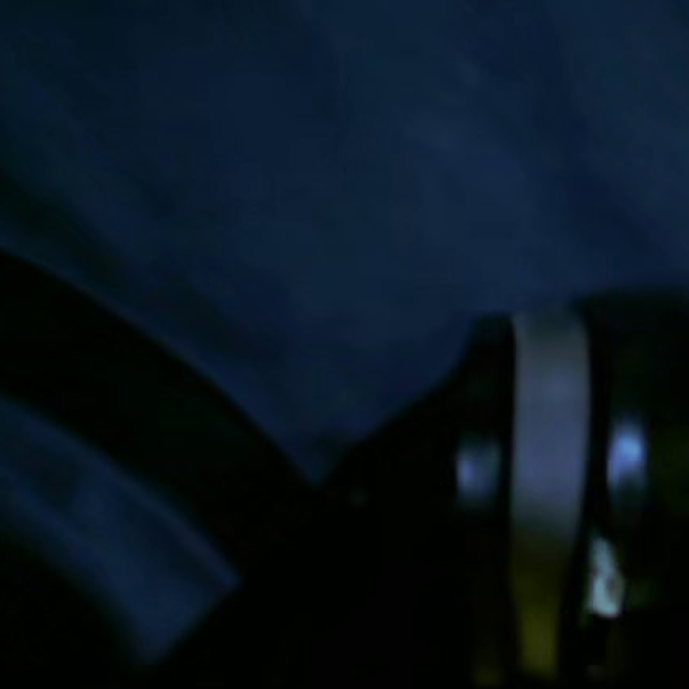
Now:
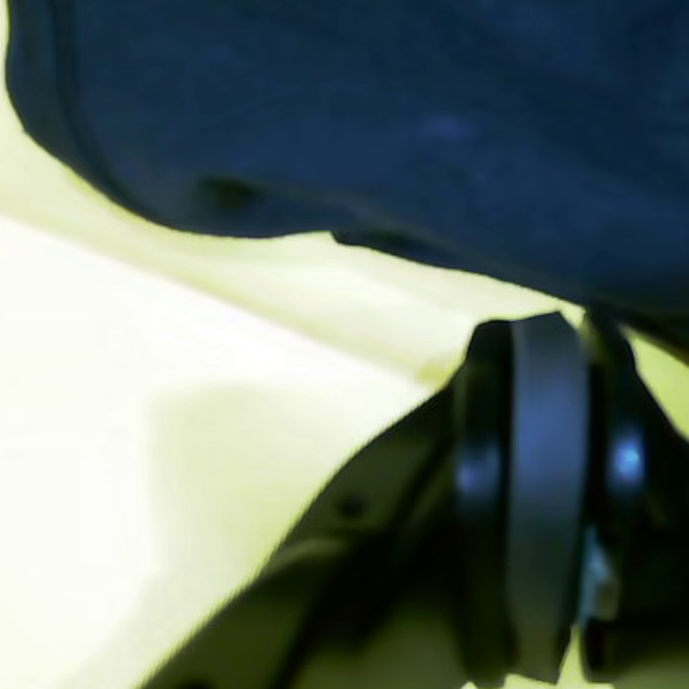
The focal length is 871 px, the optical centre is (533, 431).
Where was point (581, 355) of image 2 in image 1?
on the gripper
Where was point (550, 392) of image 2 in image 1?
moved
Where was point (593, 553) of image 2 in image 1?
on the gripper
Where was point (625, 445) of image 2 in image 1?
on the gripper
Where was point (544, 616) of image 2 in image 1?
on the gripper
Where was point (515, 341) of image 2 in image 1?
on the gripper
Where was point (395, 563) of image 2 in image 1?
on the gripper
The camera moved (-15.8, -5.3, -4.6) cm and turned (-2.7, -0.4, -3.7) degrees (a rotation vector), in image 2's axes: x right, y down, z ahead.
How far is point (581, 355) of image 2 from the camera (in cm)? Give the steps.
In image 1: it moves with the camera, so can't triangulate
Depth by eye ≈ 9.9 cm
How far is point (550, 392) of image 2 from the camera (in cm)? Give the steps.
In image 1: it moved, so can't triangulate
Depth by eye ≈ 9.5 cm
